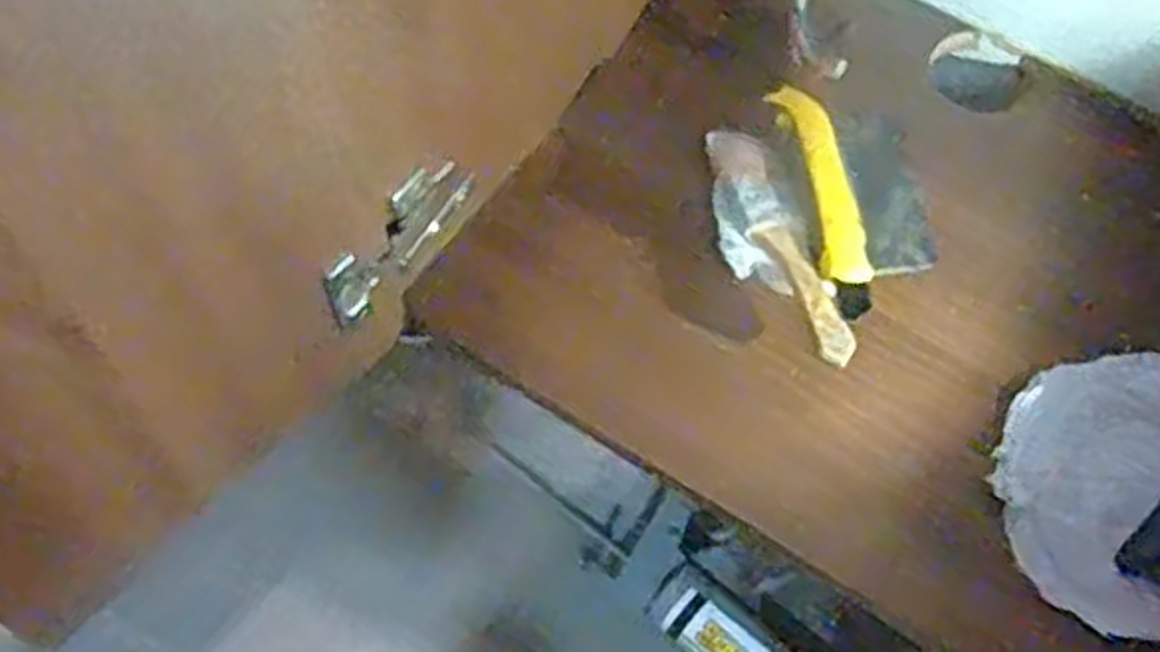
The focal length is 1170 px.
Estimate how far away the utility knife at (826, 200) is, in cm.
70.8
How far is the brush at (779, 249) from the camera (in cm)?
70.7
